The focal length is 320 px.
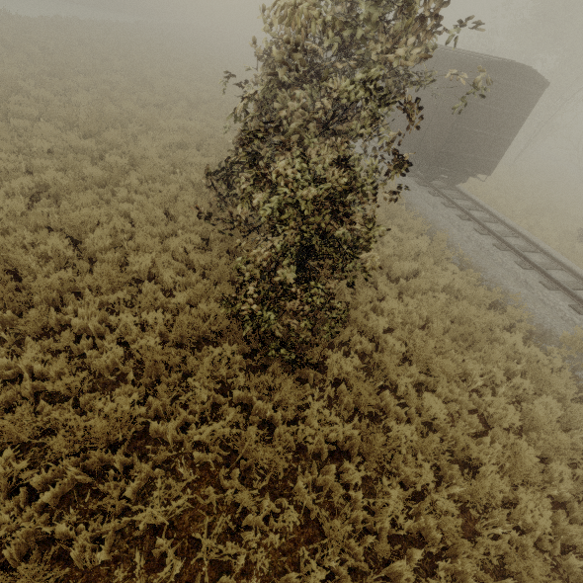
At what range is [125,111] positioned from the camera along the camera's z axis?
46.4 ft

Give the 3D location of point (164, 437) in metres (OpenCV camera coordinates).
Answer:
(-1.83, 2.11, 4.58)

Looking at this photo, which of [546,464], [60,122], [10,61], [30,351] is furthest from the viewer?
[10,61]

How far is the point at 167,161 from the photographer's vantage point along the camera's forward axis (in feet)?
36.7

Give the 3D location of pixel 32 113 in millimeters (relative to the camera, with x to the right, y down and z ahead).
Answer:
(-9243, -6359, 11370)

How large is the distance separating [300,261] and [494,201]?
1586 cm

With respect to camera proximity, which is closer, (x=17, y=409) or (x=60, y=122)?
(x=17, y=409)

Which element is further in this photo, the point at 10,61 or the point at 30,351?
the point at 10,61

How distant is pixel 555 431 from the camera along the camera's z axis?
609cm

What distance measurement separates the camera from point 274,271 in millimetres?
4581

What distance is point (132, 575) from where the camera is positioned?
3496mm

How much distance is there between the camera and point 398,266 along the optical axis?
9.28 meters

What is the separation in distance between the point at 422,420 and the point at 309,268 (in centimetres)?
354

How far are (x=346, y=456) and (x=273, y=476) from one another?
4.05 feet

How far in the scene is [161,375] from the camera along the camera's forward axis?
5245 millimetres

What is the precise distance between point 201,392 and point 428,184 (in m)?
14.2

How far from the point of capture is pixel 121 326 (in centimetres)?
566

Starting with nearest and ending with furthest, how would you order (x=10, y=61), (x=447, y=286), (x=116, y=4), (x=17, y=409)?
(x=17, y=409) < (x=447, y=286) < (x=10, y=61) < (x=116, y=4)

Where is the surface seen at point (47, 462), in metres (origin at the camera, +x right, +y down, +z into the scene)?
(-2.86, 2.02, 3.73)

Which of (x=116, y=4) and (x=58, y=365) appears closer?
(x=58, y=365)

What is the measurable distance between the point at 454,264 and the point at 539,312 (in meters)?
2.74
